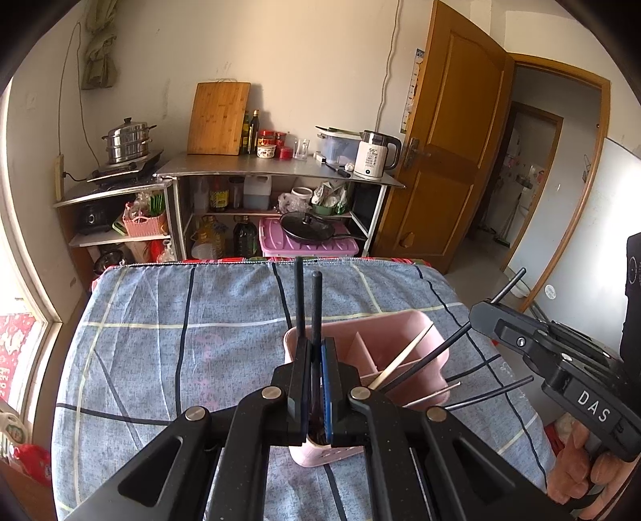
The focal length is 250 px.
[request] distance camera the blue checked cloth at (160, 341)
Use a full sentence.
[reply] The camera sees the blue checked cloth at (160, 341) at a depth of 30.0 cm.
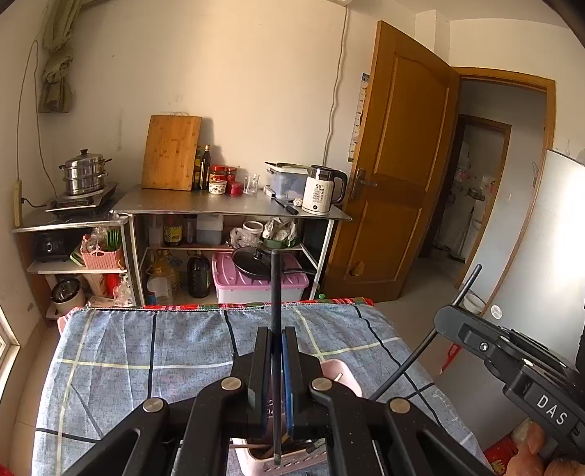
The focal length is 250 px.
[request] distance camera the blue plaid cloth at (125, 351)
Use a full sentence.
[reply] The camera sees the blue plaid cloth at (125, 351) at a depth of 36.2 cm.
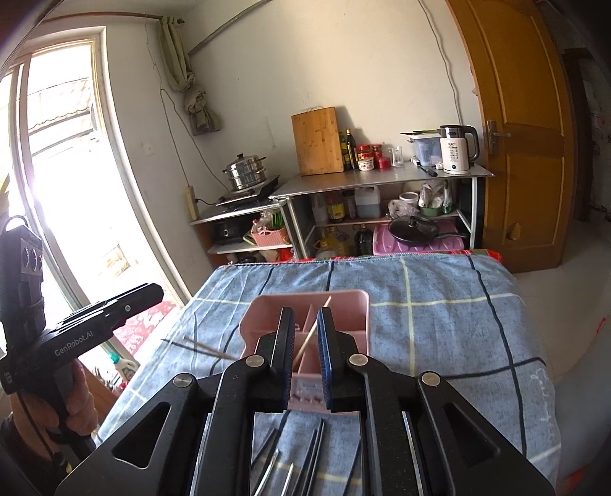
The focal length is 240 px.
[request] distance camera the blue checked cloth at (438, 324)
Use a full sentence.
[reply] The camera sees the blue checked cloth at (438, 324) at a depth of 33.0 cm.
